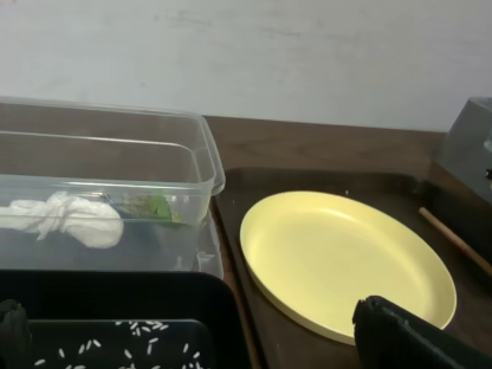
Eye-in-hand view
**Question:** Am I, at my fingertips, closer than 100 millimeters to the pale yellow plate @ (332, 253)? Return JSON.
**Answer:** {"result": false}

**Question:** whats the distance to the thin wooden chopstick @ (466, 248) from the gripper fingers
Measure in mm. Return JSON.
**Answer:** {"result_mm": 422}

